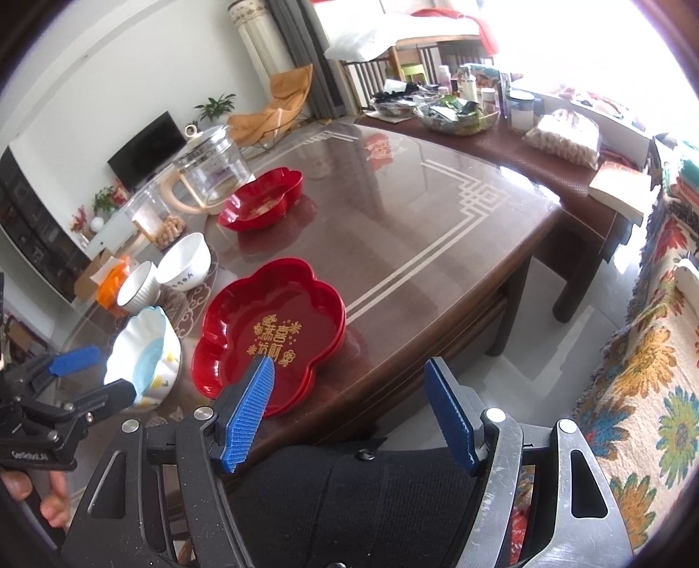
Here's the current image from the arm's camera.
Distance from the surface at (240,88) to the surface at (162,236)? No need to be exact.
About 2.63 m
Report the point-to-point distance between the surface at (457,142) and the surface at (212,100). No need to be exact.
About 2.71 m
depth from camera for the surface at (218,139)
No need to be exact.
About 0.46 m
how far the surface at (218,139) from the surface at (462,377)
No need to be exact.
About 0.84 m
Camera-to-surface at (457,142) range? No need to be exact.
About 0.57 m
